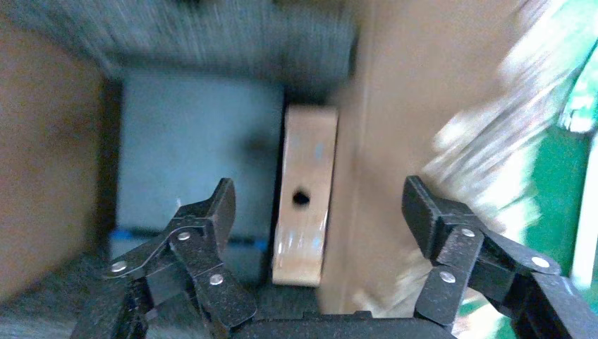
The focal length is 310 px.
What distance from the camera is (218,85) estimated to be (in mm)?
318

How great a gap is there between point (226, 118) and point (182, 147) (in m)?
0.054

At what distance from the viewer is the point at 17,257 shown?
0.254 metres

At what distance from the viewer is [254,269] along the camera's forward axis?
35.3 centimetres

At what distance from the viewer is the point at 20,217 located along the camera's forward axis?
0.251 meters

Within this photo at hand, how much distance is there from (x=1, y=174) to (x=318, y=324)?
284 mm

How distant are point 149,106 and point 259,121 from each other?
0.112 metres

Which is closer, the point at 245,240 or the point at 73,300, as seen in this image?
the point at 73,300

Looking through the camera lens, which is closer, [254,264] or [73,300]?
[73,300]

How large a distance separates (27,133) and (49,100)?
0.032m

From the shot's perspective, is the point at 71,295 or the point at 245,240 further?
the point at 245,240

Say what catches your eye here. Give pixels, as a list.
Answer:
- box (304, 204)

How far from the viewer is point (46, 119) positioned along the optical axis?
25.8cm

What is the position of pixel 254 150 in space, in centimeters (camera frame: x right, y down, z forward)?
(-5.0, -2.4, 33.2)

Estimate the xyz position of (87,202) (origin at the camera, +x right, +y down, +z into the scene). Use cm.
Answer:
(-21.8, 3.0, 31.0)

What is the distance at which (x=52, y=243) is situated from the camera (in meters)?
0.283

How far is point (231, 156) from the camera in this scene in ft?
1.078

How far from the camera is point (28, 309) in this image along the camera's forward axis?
0.819 ft
